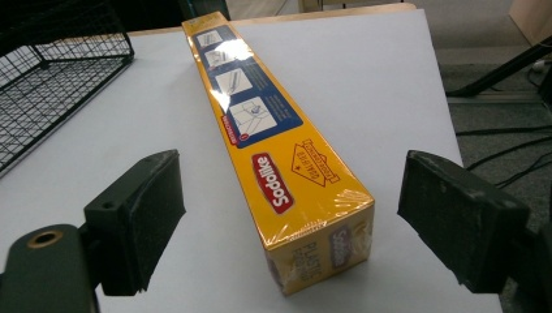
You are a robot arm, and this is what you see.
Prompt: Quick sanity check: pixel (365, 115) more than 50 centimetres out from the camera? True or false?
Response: False

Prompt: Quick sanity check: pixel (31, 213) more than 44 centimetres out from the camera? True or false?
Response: False

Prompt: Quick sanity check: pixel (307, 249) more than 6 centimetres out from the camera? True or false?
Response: True

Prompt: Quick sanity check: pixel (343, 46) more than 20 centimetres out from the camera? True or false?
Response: True

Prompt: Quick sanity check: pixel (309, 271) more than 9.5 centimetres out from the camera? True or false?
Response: True

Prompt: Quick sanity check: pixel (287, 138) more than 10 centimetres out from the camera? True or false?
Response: True

